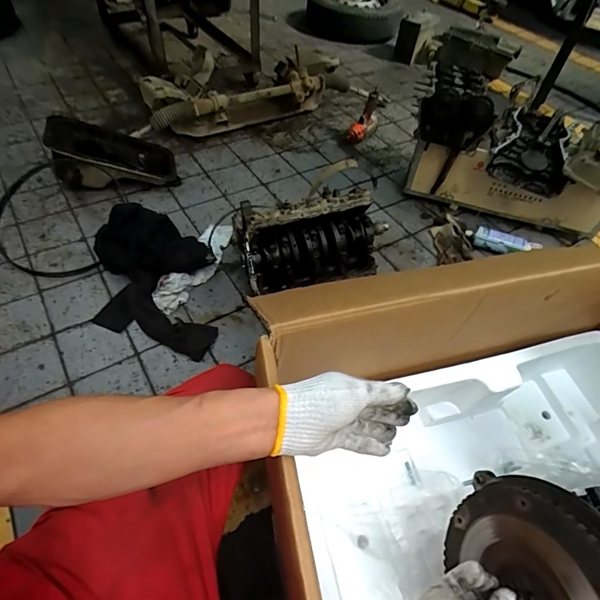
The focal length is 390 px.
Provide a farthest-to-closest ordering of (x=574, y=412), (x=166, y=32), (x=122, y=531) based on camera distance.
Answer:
(x=166, y=32) → (x=574, y=412) → (x=122, y=531)

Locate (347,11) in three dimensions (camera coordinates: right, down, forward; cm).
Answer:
(26.7, -161.0, 218.7)

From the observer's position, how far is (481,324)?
65.4 cm

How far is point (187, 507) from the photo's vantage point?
50.5cm

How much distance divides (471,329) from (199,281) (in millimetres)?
732

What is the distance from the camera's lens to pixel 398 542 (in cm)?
67.6

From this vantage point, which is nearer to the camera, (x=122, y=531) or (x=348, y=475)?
(x=122, y=531)

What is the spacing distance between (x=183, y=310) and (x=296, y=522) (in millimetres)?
758

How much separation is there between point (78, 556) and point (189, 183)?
1170 mm

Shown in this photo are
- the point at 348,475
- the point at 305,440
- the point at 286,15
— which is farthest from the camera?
the point at 286,15

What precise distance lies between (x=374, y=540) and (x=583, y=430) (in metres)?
0.51

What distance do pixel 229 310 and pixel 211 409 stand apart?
0.70 m

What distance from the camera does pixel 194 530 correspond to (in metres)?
0.50

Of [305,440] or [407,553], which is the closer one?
[305,440]

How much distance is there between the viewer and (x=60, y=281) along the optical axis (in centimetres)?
106.8

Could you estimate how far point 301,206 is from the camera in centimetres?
95.9

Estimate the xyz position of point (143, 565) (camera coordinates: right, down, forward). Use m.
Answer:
(-0.182, 0.310, 0.457)

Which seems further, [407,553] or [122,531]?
[407,553]

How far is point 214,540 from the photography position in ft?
1.71

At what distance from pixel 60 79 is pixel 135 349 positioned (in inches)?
64.29

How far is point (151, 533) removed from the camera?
1.559ft

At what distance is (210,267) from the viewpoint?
113.0 centimetres

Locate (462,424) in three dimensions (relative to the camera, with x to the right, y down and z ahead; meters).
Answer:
(0.360, 0.276, 0.866)
